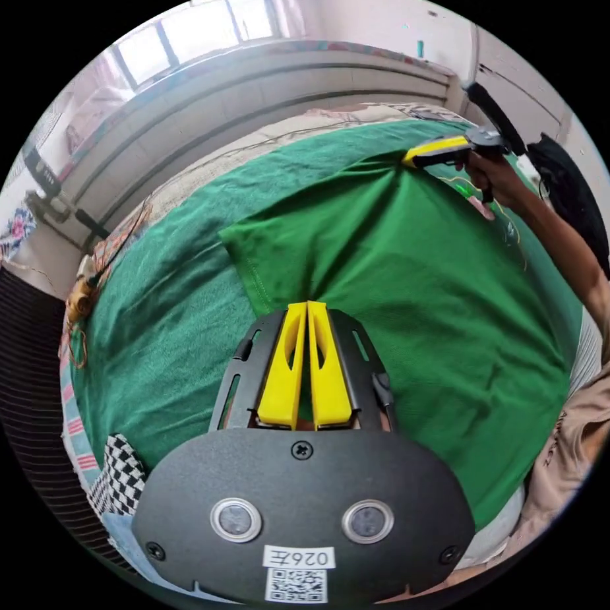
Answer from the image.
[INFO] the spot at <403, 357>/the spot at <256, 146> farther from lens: The spot at <256, 146>
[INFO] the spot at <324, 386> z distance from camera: 72 millimeters
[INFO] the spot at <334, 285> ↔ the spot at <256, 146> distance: 428 millimeters
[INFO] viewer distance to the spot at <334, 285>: 202 millimeters
